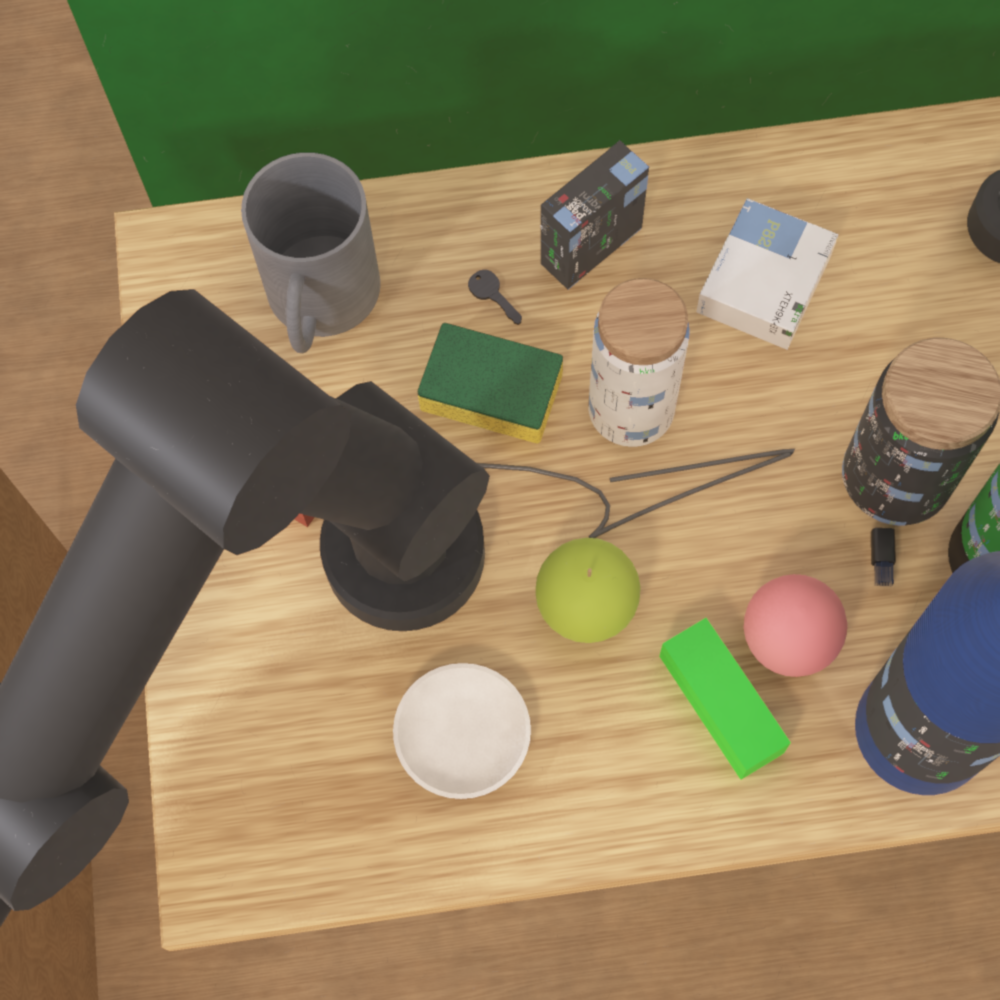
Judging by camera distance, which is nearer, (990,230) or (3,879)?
(3,879)

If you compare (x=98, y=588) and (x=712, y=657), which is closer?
(x=98, y=588)

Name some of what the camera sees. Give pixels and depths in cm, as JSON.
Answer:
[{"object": "block", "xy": [723, 698], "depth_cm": 107.4}, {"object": "jar", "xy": [921, 430], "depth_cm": 101.3}]

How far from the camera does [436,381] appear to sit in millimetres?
1159

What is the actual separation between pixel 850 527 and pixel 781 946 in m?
0.784

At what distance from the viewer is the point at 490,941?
1.788 meters

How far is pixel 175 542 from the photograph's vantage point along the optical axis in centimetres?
76.3

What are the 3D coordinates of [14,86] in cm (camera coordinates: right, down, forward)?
(-63.7, -54.3, 218.8)

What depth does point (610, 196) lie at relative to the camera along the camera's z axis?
1146 mm

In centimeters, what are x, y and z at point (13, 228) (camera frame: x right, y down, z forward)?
(-61.7, -34.4, 211.2)

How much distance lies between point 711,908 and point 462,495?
3.117 ft

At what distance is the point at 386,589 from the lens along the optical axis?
3.614ft

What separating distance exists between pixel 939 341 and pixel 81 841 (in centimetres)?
58.9

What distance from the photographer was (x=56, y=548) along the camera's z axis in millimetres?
1864

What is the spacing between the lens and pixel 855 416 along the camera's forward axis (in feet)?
3.861

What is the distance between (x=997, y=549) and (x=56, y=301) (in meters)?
1.370

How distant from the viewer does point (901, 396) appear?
102.1 cm

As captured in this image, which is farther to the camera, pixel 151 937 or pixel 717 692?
pixel 151 937
